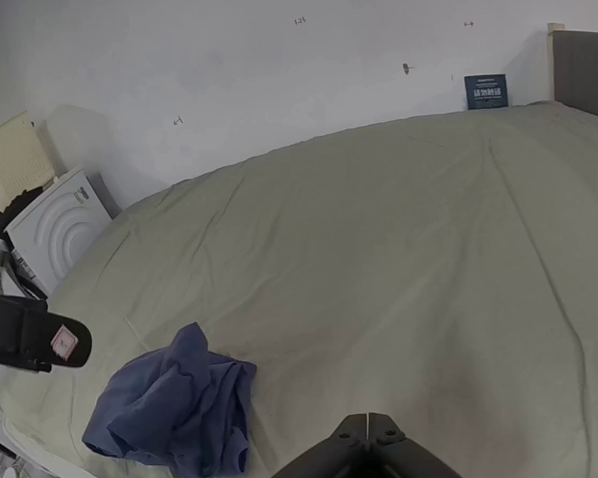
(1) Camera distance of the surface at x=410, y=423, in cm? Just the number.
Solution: 20.9
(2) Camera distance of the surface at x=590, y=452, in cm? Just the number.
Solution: 11.1
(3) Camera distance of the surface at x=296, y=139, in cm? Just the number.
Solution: 125.4
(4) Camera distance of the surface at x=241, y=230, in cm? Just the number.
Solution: 62.5
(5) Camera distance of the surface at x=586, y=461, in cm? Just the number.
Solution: 10.8
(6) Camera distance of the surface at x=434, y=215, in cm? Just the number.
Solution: 43.5
